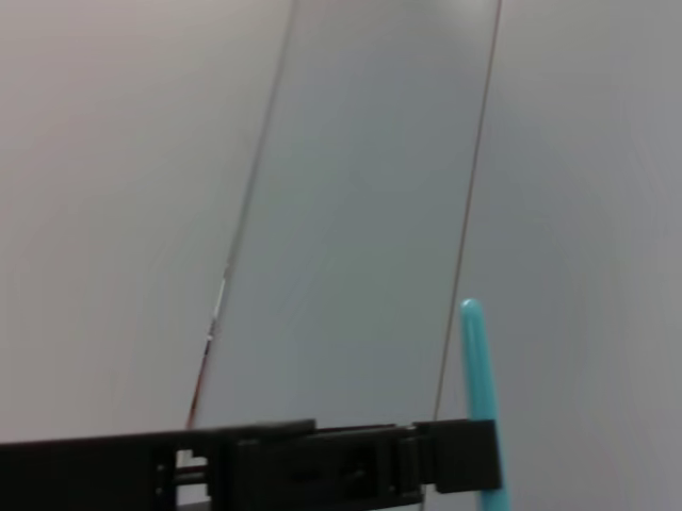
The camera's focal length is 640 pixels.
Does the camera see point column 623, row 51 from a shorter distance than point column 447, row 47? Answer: Yes.
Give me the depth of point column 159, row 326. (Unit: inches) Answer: 31.0 inches.
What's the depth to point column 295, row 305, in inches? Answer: 28.2 inches.
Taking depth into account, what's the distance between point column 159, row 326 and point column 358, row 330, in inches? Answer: 11.3 inches.
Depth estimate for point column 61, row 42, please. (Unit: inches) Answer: 29.3 inches.
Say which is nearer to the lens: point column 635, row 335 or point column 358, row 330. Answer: Point column 635, row 335.
